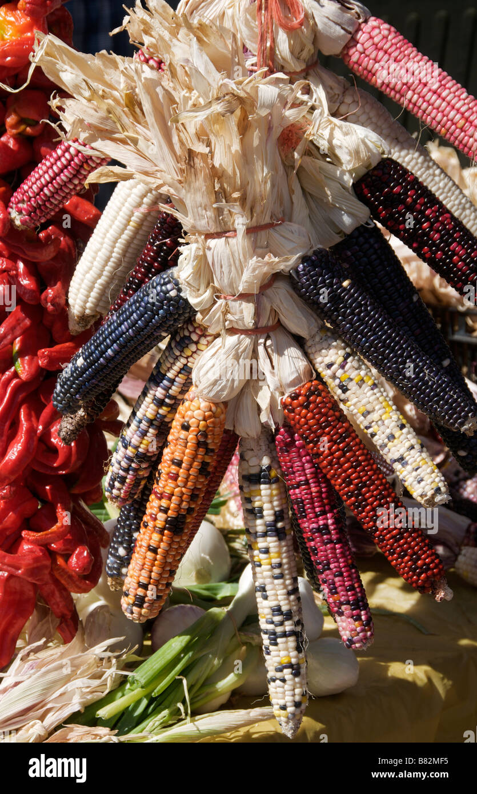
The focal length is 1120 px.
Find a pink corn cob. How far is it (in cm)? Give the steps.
Location: (324, 540)
Edges: (285, 427), (364, 646)
Apparent size = sqrt((364 - 285)^2 + (646 - 427)^2) = 233 px
Physical size: about 14.6 cm
Depth = focal length * physical size / apparent size = 1120 * 14.6 / 233 = 70.2 cm
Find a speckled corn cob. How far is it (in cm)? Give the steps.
Location: (275, 578)
Edges: (258, 437), (293, 735)
Apparent size = sqrt((293 - 258)^2 + (735 - 437)^2) = 300 px
Physical size: about 19.1 cm
Depth = focal length * physical size / apparent size = 1120 * 19.1 / 300 = 71.3 cm
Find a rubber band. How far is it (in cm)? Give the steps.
Location: (247, 230)
Edges: (195, 233), (283, 222)
Apparent size = sqrt((283 - 195)^2 + (233 - 222)^2) = 89 px
Physical size: about 5.2 cm
Depth = focal length * physical size / apparent size = 1120 * 5.2 / 89 = 65.4 cm
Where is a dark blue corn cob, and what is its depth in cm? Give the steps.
Location: (121, 341)
Edges: (55, 406), (179, 286)
Apparent size = sqrt((179 - 55)^2 + (406 - 286)^2) = 173 px
Physical size: about 10.5 cm
Depth = focal length * physical size / apparent size = 1120 * 10.5 / 173 = 68.0 cm
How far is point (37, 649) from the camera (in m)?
0.800
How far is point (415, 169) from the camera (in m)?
0.687
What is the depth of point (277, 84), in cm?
62.5
